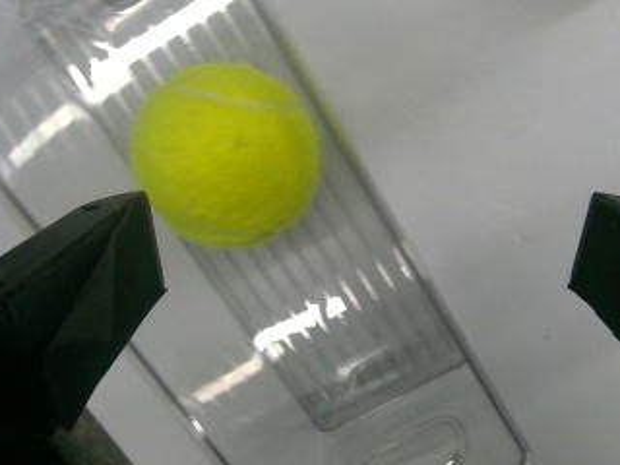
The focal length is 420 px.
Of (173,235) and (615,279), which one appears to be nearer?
(615,279)

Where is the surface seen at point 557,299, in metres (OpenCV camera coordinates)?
(0.125, 0.034, 0.201)

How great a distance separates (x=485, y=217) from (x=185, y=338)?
16.3cm

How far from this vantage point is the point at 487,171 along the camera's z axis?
0.623ft

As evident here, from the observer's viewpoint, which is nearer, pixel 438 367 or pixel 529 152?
pixel 529 152

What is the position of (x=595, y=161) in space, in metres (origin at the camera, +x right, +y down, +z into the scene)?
(0.134, -0.033, 0.184)

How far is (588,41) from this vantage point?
173 mm

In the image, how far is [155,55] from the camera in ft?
0.62

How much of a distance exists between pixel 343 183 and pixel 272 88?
0.06 metres

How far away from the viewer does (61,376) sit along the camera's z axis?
64 mm

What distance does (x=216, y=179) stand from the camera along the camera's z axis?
5.52 inches

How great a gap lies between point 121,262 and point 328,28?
0.15 metres

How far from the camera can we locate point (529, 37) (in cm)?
17.5

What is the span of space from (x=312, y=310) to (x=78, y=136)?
0.451 feet

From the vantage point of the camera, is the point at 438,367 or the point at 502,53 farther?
the point at 438,367

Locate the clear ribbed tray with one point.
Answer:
[365, 320]

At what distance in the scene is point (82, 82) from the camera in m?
0.20

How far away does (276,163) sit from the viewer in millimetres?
141
